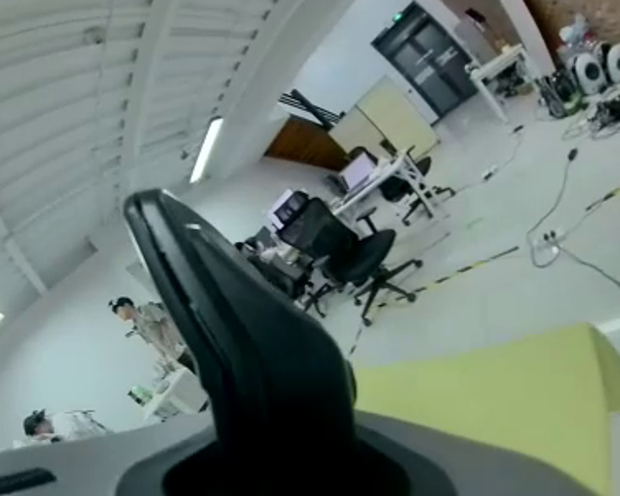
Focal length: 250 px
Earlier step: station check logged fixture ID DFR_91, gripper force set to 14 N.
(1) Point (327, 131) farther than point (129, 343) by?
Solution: 3.44 meters.
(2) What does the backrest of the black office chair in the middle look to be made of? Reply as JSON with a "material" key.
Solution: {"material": "mesh"}
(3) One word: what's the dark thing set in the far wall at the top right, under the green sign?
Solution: Door
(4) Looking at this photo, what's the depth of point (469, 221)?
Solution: 1.90 meters.
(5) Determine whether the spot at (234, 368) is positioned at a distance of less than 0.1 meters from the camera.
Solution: Yes.
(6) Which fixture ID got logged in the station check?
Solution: The station check logged fixture ID DFR_91.
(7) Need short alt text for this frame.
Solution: Tilted wrist-cam view of a robotics workspace
